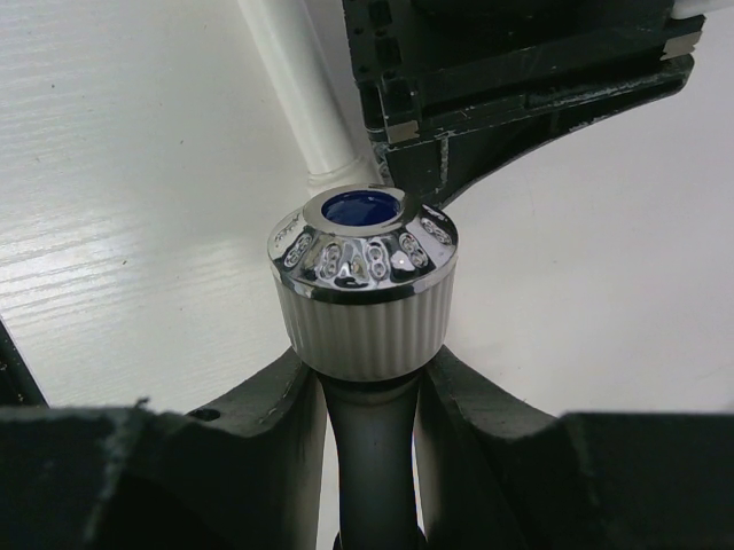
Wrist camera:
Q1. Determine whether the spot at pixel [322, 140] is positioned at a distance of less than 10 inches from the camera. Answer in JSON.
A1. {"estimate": true}

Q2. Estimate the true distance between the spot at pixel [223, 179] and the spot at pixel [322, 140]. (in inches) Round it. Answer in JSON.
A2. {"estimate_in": 2}

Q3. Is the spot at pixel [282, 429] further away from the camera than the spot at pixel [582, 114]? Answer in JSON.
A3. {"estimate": false}

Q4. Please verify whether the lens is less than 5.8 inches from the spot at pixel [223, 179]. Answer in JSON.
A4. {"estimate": false}

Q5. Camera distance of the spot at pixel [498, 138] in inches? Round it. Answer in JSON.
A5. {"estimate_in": 6}

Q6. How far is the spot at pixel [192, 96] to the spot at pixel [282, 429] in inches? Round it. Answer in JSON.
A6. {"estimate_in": 7}

